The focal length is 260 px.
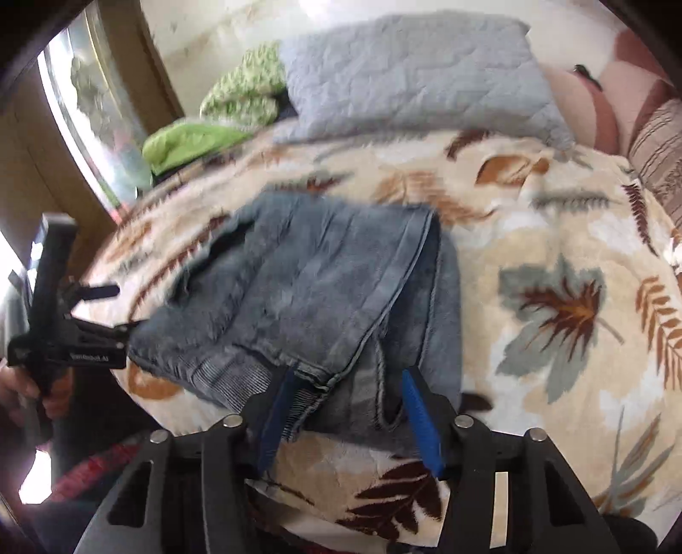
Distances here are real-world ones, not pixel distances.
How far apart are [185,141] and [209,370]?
741 mm

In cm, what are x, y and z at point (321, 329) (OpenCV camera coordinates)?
(-1.4, 1.7, 15.2)

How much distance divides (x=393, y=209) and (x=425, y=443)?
0.16 metres

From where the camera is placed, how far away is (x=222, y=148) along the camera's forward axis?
57.0 cm

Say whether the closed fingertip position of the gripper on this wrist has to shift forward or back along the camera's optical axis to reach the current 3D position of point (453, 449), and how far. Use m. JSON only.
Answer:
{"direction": "back", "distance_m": 0.063}

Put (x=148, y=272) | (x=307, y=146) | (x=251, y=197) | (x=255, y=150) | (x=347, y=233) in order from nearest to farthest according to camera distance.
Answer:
1. (x=347, y=233)
2. (x=148, y=272)
3. (x=251, y=197)
4. (x=307, y=146)
5. (x=255, y=150)

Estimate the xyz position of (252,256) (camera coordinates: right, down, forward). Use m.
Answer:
(-0.069, -0.033, 0.184)

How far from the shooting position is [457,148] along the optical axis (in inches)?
14.42

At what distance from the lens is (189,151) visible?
55.5 centimetres

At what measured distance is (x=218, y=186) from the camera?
0.46 m

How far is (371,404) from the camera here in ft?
0.40

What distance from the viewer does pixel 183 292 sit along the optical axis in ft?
0.57

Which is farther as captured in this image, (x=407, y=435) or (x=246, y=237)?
(x=246, y=237)

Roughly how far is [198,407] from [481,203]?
14.32 inches

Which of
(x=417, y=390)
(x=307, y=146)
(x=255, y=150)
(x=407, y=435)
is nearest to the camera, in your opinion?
(x=417, y=390)

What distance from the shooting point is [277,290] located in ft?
0.56

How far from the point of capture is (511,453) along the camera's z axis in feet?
0.20

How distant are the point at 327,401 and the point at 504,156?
454 millimetres

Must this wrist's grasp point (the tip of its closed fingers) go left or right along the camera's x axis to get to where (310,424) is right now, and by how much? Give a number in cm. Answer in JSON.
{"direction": "left", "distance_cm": 1.9}

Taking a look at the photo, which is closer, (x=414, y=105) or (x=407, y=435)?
(x=407, y=435)

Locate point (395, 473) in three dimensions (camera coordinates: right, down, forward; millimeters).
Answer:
(31, 105, 133)

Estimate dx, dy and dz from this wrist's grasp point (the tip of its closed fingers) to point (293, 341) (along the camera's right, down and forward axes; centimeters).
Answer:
(-3.1, -1.3, 2.0)

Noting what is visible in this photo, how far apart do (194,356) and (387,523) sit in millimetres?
161

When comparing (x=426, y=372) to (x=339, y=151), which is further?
(x=339, y=151)

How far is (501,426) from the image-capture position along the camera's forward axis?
12.8cm

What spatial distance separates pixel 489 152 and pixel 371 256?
362 mm

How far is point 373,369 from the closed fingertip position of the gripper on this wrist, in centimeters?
1.5
